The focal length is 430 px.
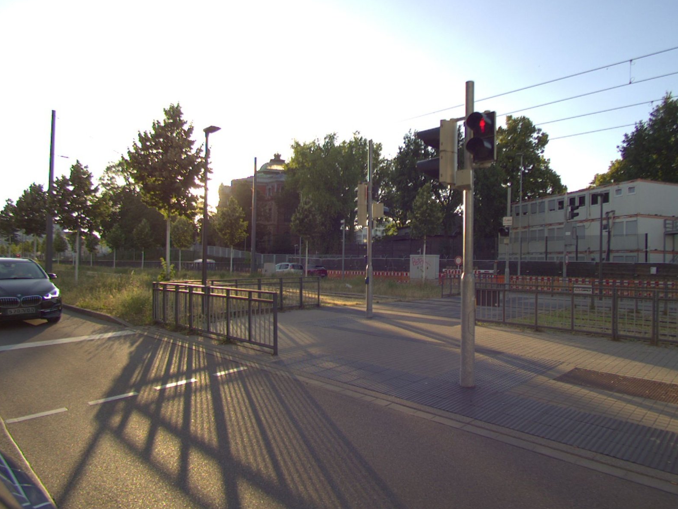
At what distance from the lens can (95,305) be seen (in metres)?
12.7

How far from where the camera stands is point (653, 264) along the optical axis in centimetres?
2823

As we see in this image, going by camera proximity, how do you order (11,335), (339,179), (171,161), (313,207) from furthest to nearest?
(339,179)
(313,207)
(171,161)
(11,335)

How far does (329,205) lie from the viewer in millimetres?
64523

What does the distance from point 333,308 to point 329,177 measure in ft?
176

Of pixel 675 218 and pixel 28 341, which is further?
pixel 675 218

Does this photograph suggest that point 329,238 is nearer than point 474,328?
No

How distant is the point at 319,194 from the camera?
63960mm

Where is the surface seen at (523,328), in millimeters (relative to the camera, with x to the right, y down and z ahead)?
(4001, 1554, 9207)

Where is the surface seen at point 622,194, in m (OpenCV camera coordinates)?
(23.73, -4.85, 35.38)

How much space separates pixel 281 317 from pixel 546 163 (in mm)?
60797

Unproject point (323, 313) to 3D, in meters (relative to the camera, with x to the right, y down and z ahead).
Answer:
(-0.44, 1.60, 12.05)

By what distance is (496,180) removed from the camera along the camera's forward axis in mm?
43672

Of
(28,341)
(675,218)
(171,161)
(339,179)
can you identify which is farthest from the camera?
(339,179)

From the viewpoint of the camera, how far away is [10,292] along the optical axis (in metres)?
9.93

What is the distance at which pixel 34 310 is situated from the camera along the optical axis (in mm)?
10326

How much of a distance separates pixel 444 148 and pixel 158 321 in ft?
24.6

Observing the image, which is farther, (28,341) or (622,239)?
(622,239)

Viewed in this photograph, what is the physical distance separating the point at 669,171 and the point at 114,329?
163 feet

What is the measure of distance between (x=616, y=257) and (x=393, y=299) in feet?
90.5

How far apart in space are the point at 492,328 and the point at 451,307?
565 cm

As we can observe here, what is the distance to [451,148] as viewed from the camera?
5052 mm

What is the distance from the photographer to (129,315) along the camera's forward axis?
11.2 m
